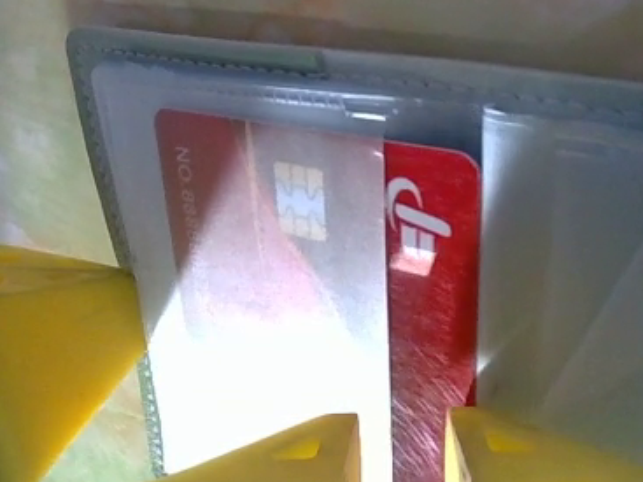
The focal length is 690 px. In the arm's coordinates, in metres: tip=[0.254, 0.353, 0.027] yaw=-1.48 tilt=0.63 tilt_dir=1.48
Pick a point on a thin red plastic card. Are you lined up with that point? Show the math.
Thin red plastic card: at (430, 263)
Spot straight below the gripper: (436, 411)
Offset right in the picture ≈ 0.000 m
Offset up in the picture ≈ 0.023 m
Picture right, in the arm's axes = (cos(yaw), sin(yaw)) = (cos(-1.48), sin(-1.48)) = (0.091, -0.996)
Picture up, in the arm's axes = (-sin(yaw), cos(yaw)) = (0.996, 0.091)
Move = offset right × picture right + offset up × picture up = 0.000 × (0.091, -0.996) + 0.023 × (0.996, 0.091) = (0.023, 0.002) m
New position = tip + move = (0.254, 0.353) + (0.023, 0.002) = (0.277, 0.355) m
Distance to move = √(0.023² + 0.002²) = 0.023 m
Lined up (within 0.02 m)? 0.023 ≥ 0.02, so no
